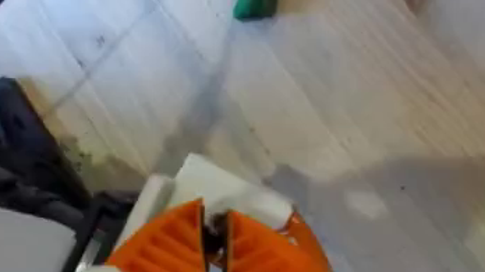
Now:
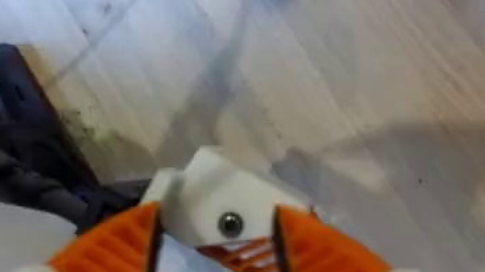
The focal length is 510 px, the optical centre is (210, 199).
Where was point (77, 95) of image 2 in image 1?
[74, 123]
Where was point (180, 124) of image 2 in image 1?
[173, 146]
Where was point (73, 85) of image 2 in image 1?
[70, 114]
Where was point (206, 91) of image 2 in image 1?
[197, 113]
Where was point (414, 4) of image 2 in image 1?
[386, 24]
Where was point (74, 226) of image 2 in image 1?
[73, 232]
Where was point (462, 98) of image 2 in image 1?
[436, 108]
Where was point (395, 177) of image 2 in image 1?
[379, 186]
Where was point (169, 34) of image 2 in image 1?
[159, 61]
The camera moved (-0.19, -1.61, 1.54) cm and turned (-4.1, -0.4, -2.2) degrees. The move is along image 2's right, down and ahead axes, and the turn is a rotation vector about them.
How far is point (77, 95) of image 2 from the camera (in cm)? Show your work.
Same point in image 1: (74, 123)
Lens distortion: small
Without the rotation = (74, 123) rotated by (4.1, 0.4, 2.2) degrees = (80, 80)
Disparity in y = 80 − 95 = -15 px
Pixels from centre = 80 − 199 = -119 px
Depth = (focal length × move down − pixels from centre × move ahead) ÷ disparity = (510 × (-1.61) − (-119) × 1.54) ÷ (-15) = (-821.1 − (-183.26)) ÷ (-15) = -637.84 ÷ (-15) = 42.5 cm
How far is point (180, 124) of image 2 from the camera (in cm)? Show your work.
Same point in image 1: (173, 146)
Lens distortion: small
Without the rotation = (173, 146) rotated by (4.1, 0.4, 2.2) degrees = (179, 107)
Disparity in y = 107 − 124 = -17 px
Pixels from centre = 107 − 199 = -92 px
Depth = (focal length × move down − pixels from centre × move ahead) ÷ disparity = (510 × (-1.61) − (-92) × 1.54) ÷ (-17) = (-821.1 − (-141.68)) ÷ (-17) = -679.42 ÷ (-17) = 40.0 cm
